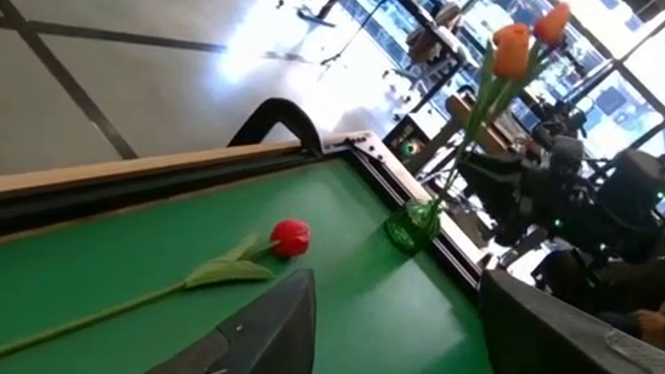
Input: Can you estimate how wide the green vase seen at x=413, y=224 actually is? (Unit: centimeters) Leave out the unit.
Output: 7.3
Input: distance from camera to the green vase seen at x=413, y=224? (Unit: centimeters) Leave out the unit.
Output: 62.1
